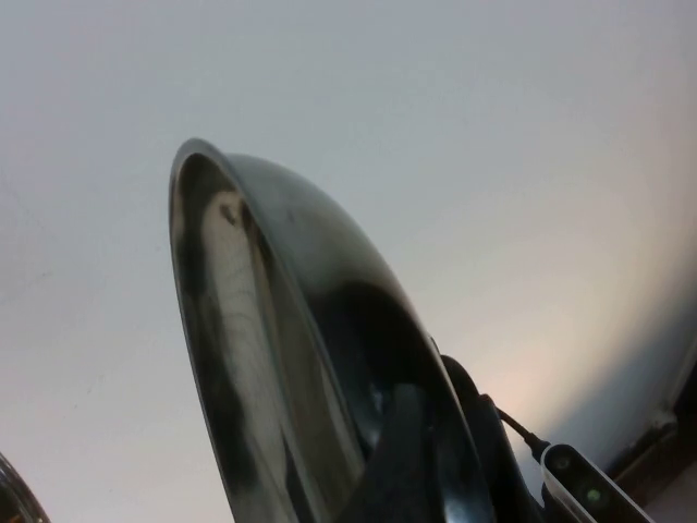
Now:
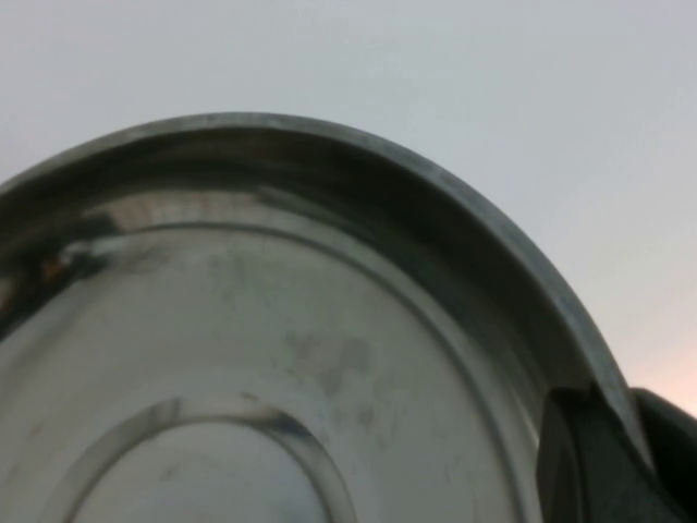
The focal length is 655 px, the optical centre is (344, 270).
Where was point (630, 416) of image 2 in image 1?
on the gripper
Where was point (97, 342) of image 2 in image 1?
out of view
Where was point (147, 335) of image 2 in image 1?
out of view
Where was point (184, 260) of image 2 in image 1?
out of view
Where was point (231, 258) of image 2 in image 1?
out of view
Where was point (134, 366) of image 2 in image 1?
out of view
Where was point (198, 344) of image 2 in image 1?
out of view
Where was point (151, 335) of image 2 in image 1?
out of view
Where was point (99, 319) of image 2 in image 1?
out of view
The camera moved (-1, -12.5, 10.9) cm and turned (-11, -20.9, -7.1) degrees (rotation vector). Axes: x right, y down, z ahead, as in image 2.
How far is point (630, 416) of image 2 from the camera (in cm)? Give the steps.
Same point in image 1: it moves with the camera, so can't triangulate
Depth ~ 10.1 cm
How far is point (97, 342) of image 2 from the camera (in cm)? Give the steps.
Same point in image 1: out of view, so can't triangulate
Depth ~ 20.6 cm
